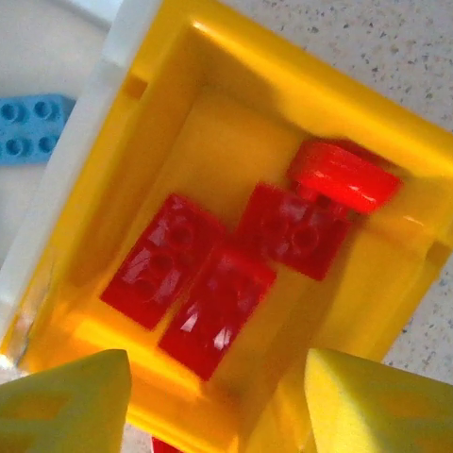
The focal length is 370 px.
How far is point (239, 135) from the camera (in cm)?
18.9
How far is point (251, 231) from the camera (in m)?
0.167
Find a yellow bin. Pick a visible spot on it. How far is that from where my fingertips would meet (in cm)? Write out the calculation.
Where the fingertips would meet: at (217, 367), depth: about 9.3 cm
Yellow bin: at (220, 99), depth: about 18.6 cm
Forward = object depth - fingertip depth = 18.6 - 9.3 = 9.3 cm
Right of the fingertips: about 0.3 cm
Down from the fingertips: about -10.1 cm
Total distance = sqrt(forward^2 + right^2 + down^2) = sqrt(9.3^2 + 0.3^2 + (-10.1)^2) = 13.7 cm
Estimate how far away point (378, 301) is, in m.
0.128
